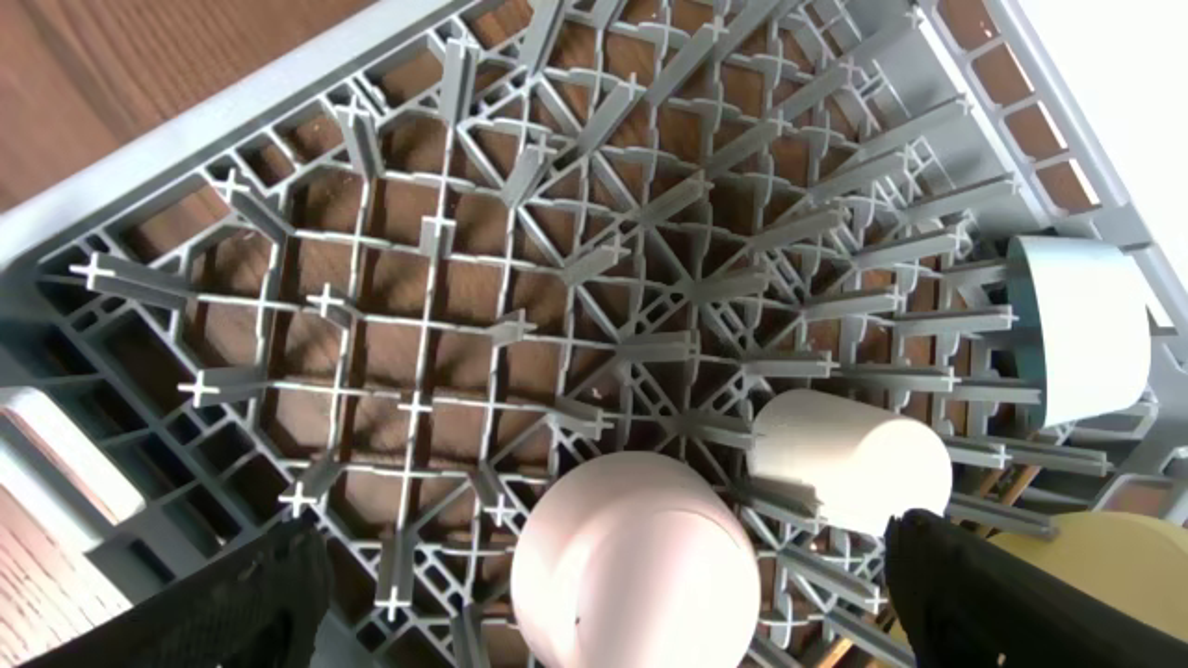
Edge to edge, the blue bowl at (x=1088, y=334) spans 0.078 m.
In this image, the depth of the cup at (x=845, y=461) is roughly 0.286 m.
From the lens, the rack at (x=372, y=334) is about 0.315 m away.
